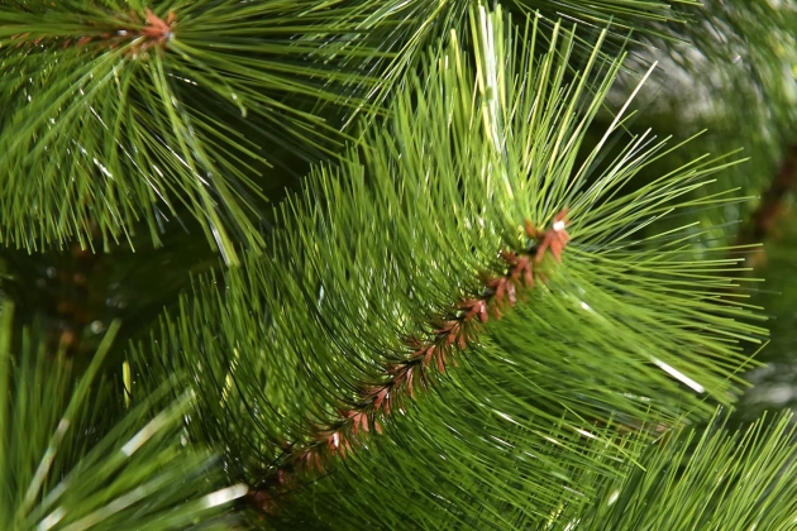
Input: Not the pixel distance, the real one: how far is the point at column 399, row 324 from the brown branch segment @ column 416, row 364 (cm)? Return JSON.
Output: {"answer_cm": 1.7}
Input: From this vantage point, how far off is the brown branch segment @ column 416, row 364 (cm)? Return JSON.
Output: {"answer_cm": 53.1}
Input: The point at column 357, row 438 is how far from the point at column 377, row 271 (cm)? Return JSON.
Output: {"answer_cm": 7.1}
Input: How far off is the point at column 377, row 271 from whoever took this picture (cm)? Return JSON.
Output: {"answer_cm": 52.4}
